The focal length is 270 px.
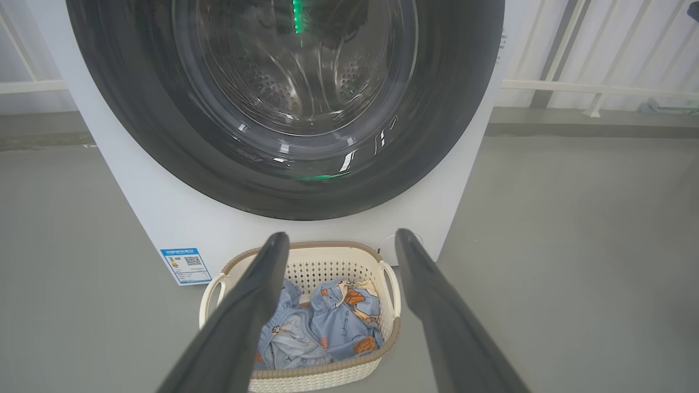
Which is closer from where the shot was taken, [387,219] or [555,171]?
[387,219]

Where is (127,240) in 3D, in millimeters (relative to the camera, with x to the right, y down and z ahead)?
(-550, 127, 667)

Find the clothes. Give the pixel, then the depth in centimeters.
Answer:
(338, 322), 46.6 centimeters

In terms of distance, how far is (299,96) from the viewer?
416 millimetres

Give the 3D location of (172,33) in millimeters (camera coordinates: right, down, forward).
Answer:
(-200, -179, 302)

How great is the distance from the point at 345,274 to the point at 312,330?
120mm

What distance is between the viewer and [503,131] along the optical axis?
4.276 ft

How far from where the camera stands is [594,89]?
4.008ft

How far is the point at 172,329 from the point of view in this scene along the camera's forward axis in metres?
0.50

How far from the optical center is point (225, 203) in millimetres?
410

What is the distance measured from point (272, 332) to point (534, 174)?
1052 mm

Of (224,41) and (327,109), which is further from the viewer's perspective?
(327,109)

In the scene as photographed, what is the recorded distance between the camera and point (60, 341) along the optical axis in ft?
1.53

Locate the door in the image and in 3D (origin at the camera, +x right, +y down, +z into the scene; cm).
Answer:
(295,185), at (-7.8, -0.6, 40.7)

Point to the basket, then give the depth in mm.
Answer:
[321, 377], 355 mm

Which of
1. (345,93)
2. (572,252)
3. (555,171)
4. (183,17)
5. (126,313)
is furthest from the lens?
(555,171)

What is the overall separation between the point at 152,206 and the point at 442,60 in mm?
478

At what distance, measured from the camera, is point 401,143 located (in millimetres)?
398

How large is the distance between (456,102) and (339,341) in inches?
16.21

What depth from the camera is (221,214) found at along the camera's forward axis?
0.46 metres
